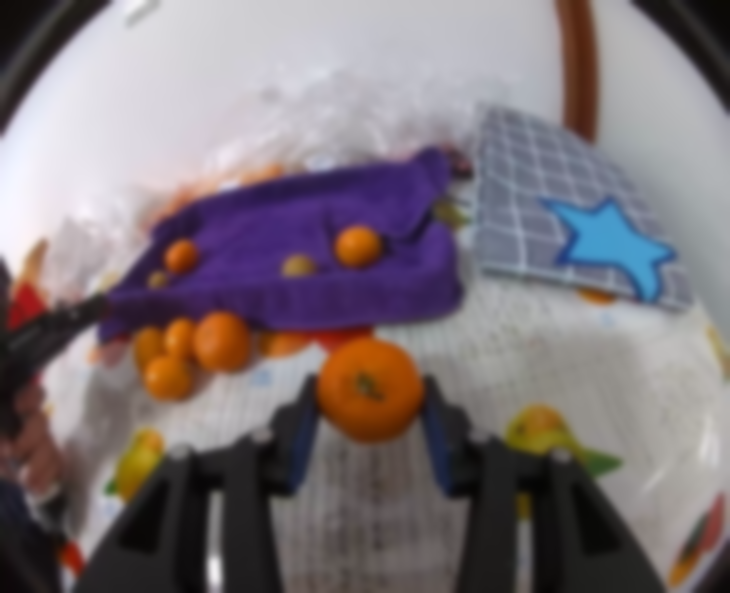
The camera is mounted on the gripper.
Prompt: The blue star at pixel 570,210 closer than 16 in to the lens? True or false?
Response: true

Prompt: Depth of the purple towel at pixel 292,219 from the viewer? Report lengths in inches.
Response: 11.7 in

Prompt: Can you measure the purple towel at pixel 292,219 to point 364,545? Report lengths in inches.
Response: 11.9 in

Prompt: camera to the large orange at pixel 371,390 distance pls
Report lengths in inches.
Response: 3.7 in

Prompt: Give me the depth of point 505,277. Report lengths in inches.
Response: 7.7 in

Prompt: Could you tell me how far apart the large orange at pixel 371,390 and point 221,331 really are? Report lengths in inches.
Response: 4.5 in

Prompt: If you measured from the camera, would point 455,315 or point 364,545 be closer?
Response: point 364,545

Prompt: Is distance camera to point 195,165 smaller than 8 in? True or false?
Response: false

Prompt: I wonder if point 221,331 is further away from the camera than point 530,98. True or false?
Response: false

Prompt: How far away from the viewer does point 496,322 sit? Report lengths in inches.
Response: 6.7 in

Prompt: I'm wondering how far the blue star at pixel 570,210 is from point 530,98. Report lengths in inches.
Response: 14.0 in

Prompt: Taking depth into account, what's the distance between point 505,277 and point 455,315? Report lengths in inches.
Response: 2.2 in

